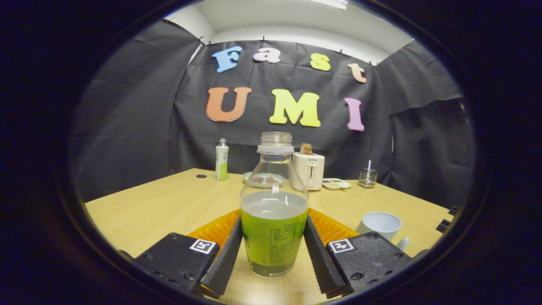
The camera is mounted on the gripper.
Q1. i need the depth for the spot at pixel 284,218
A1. approx. 96mm

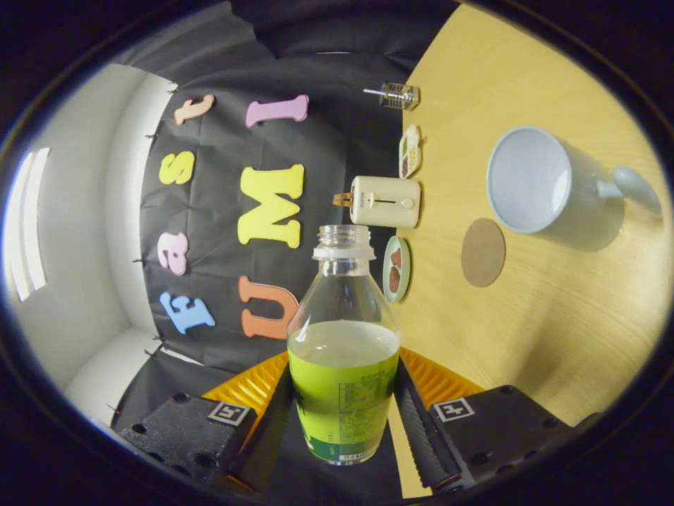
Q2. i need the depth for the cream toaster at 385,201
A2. approx. 498mm

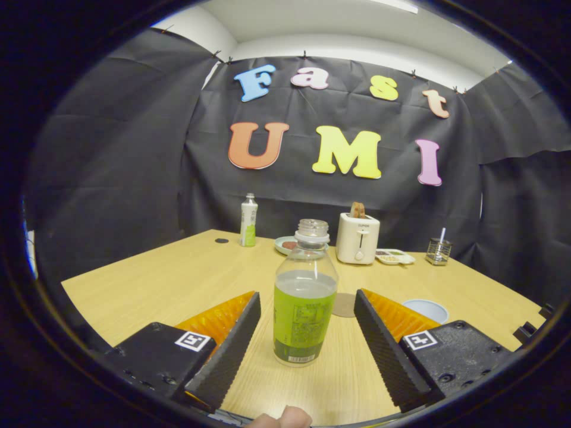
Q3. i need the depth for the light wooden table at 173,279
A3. approx. 354mm

